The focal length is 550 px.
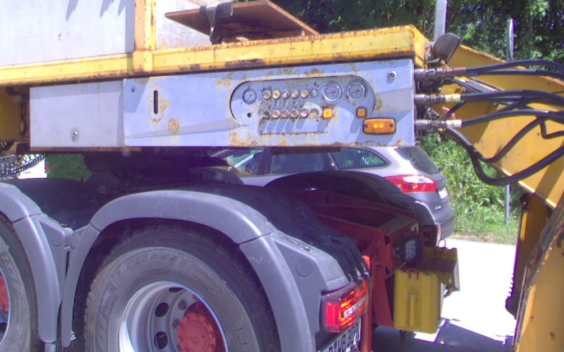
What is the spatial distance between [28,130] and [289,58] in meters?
2.05

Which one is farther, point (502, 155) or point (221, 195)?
point (221, 195)

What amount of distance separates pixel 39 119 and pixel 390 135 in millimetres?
2273

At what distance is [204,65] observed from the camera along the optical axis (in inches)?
88.7

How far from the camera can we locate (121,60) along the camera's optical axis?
2352 mm

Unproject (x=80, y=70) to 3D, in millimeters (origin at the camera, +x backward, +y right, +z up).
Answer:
(-2436, -935, 469)

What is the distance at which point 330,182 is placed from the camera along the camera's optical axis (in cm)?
402

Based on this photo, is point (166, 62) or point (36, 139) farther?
point (36, 139)

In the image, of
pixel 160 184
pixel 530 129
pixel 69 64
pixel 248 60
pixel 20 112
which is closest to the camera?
pixel 248 60

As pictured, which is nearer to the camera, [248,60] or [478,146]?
[248,60]

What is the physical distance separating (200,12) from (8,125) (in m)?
1.46

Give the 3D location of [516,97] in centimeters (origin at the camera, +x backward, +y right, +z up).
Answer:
(-234, 92, 31)

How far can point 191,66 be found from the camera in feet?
7.45

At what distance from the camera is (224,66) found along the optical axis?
2315 millimetres

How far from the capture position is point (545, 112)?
7.10 feet

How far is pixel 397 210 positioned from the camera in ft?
12.7

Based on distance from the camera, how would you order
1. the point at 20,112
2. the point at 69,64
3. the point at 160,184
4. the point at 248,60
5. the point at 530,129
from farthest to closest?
the point at 160,184 → the point at 20,112 → the point at 69,64 → the point at 530,129 → the point at 248,60

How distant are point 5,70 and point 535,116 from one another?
241cm

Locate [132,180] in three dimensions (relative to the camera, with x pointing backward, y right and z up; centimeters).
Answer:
(-343, -95, -3)

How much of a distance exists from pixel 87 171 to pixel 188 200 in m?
1.09

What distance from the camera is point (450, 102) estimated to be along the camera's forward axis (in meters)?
2.40

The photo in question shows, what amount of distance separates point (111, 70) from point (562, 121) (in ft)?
5.71

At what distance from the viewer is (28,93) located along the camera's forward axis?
9.56 feet
